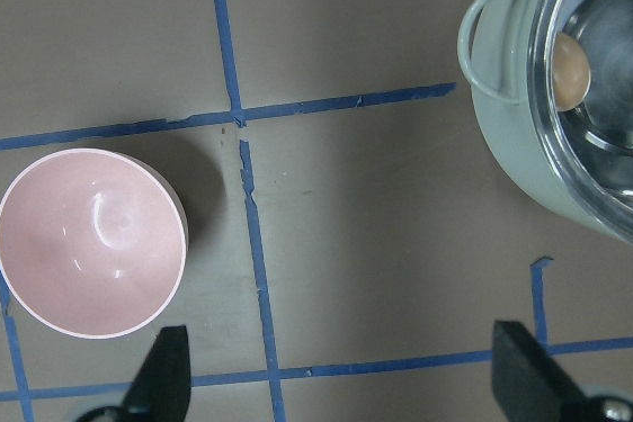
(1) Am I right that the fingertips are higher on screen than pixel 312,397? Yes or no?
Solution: Yes.
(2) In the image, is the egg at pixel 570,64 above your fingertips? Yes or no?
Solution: Yes.
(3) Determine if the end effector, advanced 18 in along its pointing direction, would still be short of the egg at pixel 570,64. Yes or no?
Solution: No.
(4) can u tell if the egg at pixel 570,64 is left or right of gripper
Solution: I'd say right.
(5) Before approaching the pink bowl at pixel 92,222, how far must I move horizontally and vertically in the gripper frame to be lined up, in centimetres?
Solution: Move the gripper 19.1 cm left and 3.4 cm down.
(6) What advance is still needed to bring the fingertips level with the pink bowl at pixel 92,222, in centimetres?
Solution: Around 29.4 cm forward.
